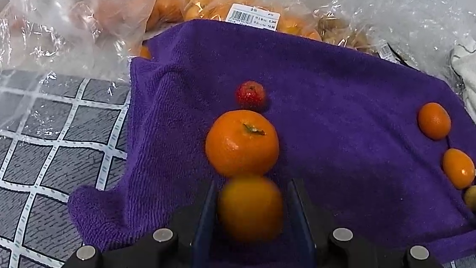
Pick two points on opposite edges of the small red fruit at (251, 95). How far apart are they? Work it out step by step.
Real size: about 2.3 cm
Endpoints: (235, 93), (266, 97)
Size in pixels = sqrt((266 - 235)^2 + (97 - 93)^2) = 31 px
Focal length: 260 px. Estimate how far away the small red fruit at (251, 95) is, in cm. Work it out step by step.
Distance = focal length * real size / size in pixels = 260 * 2.3 / 31 = 19.3 cm
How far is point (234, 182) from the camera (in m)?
0.12
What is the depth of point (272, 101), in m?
0.22
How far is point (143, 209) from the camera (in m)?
0.10
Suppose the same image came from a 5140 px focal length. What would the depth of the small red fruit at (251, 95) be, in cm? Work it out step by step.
Distance = focal length * real size / size in pixels = 5140 * 2.3 / 31 = 381.4 cm
